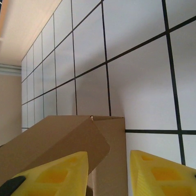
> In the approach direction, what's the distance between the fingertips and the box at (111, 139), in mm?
87 mm.
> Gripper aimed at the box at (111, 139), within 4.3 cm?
No.
